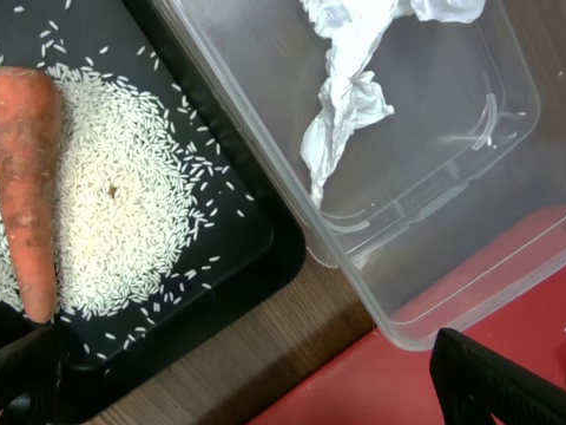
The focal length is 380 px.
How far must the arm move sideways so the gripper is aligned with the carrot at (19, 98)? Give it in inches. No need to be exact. Left by 4 in.
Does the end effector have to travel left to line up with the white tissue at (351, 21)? No.
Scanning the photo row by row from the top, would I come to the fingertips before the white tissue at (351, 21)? No.
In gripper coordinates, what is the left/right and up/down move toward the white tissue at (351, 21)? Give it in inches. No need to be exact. Right by 2 in, up by 3 in.
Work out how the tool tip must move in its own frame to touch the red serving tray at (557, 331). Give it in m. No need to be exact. Right by 0.25 m, down by 0.15 m, forward by 0.17 m.
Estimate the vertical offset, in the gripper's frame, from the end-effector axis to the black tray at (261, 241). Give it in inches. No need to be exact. Down by 2 in.
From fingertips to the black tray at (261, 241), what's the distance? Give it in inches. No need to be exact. 6 in.
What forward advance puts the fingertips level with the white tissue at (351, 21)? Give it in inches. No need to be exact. 6 in.
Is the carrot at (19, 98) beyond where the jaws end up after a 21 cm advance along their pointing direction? No.
